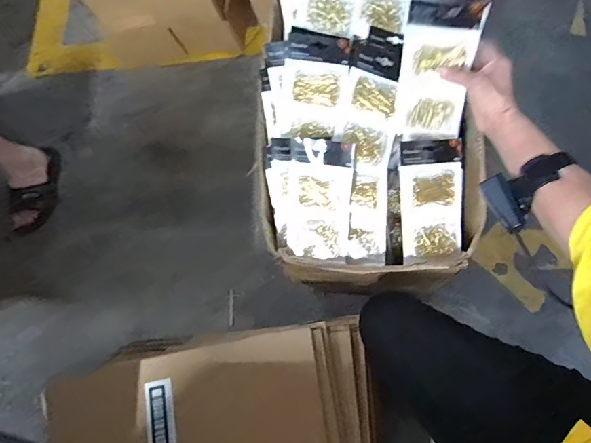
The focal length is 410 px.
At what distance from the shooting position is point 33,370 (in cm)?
124.9

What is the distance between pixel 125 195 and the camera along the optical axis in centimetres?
142.4

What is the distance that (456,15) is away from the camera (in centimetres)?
48.8

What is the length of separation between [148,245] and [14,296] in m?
0.381

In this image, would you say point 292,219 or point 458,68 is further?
point 292,219

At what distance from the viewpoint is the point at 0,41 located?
5.616 feet

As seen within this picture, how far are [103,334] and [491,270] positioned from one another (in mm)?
1113

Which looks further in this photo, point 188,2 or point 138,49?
point 138,49

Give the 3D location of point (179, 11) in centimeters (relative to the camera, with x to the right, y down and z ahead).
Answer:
(-32.4, -61.7, 126.4)

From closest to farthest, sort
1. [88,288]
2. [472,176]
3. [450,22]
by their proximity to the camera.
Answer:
[450,22] < [472,176] < [88,288]

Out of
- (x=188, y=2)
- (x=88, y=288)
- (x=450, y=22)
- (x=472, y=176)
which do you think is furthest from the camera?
(x=88, y=288)

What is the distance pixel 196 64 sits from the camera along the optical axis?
141.8 cm

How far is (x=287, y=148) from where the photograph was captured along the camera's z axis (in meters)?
0.635

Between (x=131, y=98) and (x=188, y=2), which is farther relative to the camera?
(x=131, y=98)

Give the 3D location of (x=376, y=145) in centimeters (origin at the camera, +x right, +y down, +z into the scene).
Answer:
(13.1, -11.9, 62.2)

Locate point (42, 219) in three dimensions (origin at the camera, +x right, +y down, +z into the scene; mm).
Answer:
(-730, -7, 1350)

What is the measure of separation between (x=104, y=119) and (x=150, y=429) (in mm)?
1098

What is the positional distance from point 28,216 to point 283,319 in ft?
2.706

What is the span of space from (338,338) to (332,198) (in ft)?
0.750

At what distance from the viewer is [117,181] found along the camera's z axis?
142.9 centimetres

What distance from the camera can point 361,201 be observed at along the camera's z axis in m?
0.639

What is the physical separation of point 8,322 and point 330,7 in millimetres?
1255

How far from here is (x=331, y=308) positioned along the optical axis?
1095 mm
